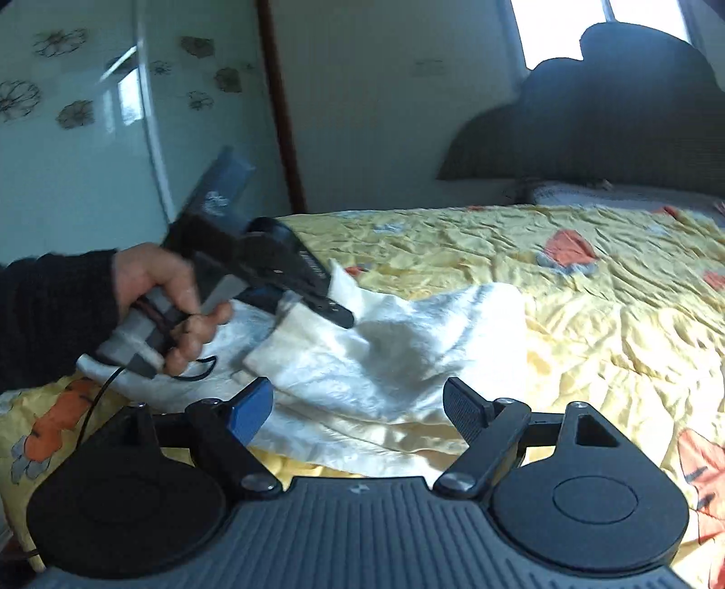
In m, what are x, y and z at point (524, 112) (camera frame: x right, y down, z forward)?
(0.694, -0.796, 1.134)

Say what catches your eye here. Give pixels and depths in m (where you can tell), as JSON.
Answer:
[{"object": "glass-panelled wall", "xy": [91, 136]}, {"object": "pants", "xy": [385, 363]}, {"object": "dark headboard", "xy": [612, 136], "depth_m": 1.003}]

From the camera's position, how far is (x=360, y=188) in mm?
1600

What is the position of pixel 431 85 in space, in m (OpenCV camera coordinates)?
(0.321, -0.955, 1.249)

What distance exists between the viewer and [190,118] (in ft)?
3.420

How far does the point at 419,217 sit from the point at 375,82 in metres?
1.017

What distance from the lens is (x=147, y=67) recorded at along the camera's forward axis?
78.3 cm

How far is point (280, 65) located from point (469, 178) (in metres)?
1.128

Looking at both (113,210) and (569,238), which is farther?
(113,210)

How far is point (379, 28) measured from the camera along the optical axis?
46.59 inches

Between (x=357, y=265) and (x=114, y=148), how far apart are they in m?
0.888

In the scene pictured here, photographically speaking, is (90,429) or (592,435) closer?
(592,435)

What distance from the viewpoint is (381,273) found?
47.0 centimetres

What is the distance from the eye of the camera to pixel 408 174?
148.2 centimetres

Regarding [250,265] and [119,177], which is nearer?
[250,265]

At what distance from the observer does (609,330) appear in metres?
0.262

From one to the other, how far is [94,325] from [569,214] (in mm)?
793

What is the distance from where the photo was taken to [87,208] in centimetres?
71.1
